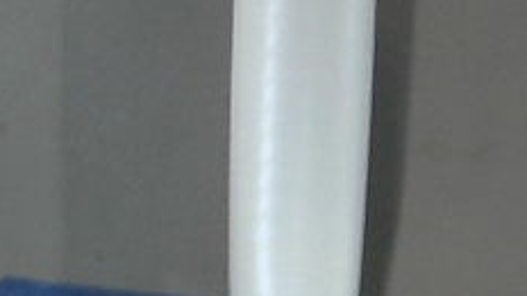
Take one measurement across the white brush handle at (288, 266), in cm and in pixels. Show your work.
True span ≈ 3.6 cm
Edge pixels: (230, 264), (357, 270)
Span in the image = √((357 − 230)² + (270 − 264)²) = 127 px
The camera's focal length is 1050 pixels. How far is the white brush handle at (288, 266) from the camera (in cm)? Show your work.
Distance = focal length × true span / span in the image = 1050 × 3.6 / 127 = 29.8 cm
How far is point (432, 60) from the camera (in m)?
0.34
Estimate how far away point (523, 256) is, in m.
0.35
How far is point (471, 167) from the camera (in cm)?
35.0
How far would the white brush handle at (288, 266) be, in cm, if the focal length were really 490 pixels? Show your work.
Distance = focal length × true span / span in the image = 490 × 3.6 / 127 = 13.9 cm
